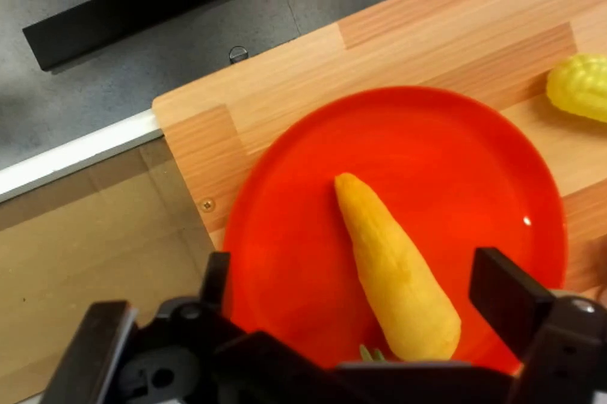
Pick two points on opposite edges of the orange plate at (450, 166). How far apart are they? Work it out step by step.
Physical size ≈ 18.0 cm
Edge pixels: (228, 223), (564, 232)
Apparent size = √((564 - 228)² + (232 - 223)²) = 336 px
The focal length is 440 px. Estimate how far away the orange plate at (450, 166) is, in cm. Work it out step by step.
Distance = focal length · physical size / apparent size = 440 · 18.0 / 336 = 23.6 cm
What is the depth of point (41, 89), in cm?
77.6
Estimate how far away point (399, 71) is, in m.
0.245
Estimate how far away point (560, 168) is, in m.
0.258
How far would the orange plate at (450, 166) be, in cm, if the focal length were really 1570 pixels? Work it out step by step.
Distance = focal length · physical size / apparent size = 1570 · 18.0 / 336 = 84.1 cm
